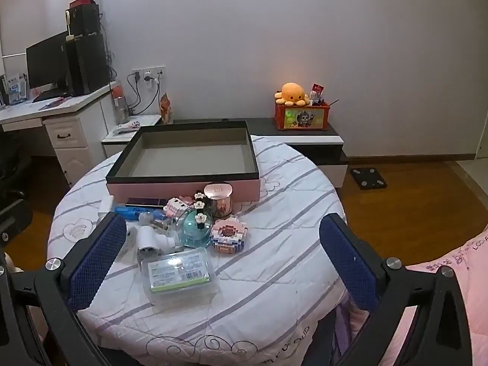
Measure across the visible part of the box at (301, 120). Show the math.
True size: about 14.2 cm
Edges: (301, 106), (301, 129)
Apparent size = 129 - 106 = 23 px
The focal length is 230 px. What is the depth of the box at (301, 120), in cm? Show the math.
Depth = focal length * true size / apparent size = 230 * 14.2 / 23 = 142.0 cm
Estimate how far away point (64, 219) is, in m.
0.360
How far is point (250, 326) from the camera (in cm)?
20.8
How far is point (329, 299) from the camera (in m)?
0.227
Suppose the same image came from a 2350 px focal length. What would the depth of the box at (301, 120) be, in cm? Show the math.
Depth = focal length * true size / apparent size = 2350 * 14.2 / 23 = 1450.9 cm
